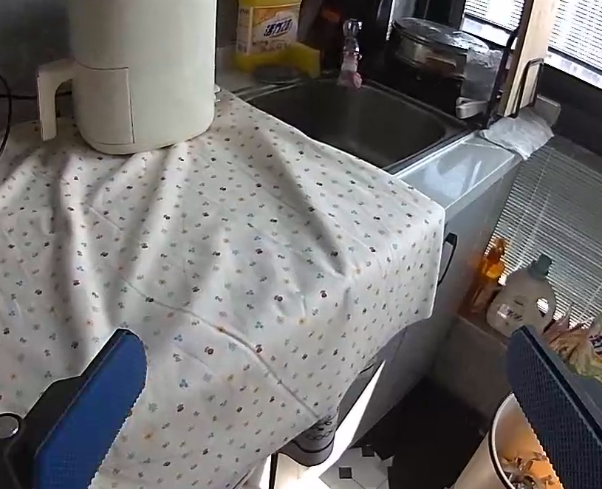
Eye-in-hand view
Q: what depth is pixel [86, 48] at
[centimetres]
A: Approximately 50.1 centimetres
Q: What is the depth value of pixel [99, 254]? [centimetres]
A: Approximately 45.8 centimetres
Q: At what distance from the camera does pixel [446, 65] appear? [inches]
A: Approximately 31.7 inches
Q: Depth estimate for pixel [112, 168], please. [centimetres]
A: Approximately 57.8 centimetres
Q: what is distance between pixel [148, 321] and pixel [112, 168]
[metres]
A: Approximately 0.275 metres
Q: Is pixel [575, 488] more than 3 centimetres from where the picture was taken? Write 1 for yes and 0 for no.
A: 1
